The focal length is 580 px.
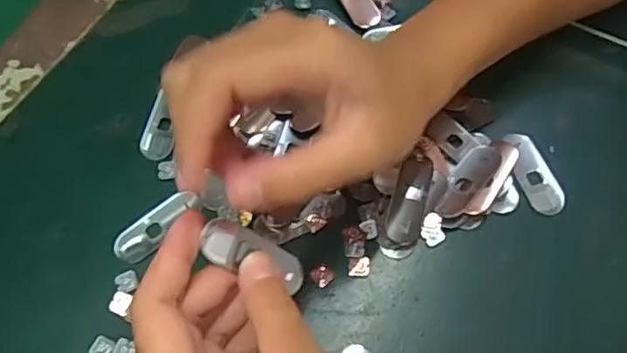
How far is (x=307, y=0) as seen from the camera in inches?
14.74

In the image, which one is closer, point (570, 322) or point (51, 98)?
point (570, 322)

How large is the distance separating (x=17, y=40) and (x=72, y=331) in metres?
0.194

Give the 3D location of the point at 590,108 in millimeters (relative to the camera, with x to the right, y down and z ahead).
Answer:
(159, -39, 334)

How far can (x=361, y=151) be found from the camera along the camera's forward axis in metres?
0.224

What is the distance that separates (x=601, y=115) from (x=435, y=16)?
12.1 cm

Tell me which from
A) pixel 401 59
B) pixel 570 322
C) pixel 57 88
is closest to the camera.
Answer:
pixel 401 59

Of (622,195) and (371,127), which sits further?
(622,195)

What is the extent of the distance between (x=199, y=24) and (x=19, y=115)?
11.9cm

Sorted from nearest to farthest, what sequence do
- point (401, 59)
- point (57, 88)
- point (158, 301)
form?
1. point (158, 301)
2. point (401, 59)
3. point (57, 88)

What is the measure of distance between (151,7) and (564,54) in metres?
0.261

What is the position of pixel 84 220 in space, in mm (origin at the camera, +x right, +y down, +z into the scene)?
(-121, 23, 307)

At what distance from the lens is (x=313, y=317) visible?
0.285 meters

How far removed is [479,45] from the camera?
0.283 meters

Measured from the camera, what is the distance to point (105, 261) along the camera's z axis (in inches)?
11.64

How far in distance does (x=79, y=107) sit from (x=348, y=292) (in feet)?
0.614

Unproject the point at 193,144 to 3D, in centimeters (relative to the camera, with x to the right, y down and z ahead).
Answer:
(-4.2, -1.1, 20.5)

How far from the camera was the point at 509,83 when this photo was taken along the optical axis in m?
0.341

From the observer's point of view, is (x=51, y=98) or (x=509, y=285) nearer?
(x=509, y=285)

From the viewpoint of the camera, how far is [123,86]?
34.6cm

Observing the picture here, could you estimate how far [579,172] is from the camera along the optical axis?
0.317m

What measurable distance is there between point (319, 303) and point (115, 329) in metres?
0.099

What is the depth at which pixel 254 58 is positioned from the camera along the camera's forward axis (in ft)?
0.663
